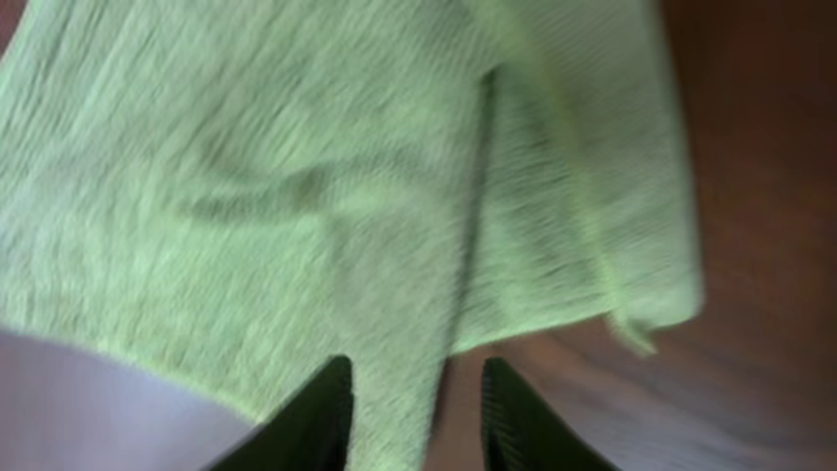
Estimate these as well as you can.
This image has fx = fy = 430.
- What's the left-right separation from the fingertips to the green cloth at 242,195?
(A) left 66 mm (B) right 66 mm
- (A) left 66 mm
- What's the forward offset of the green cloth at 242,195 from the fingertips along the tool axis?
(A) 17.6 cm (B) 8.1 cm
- (B) 8.1 cm
